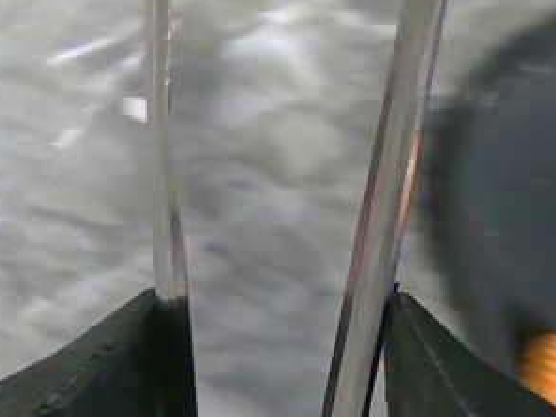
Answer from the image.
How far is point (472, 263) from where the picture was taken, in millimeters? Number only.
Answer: 213
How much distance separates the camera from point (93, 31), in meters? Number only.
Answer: 0.171
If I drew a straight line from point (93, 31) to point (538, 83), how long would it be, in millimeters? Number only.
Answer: 120
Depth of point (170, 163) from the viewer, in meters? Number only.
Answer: 0.185
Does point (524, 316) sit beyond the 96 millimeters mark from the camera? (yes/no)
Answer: yes
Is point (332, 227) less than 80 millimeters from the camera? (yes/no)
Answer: no
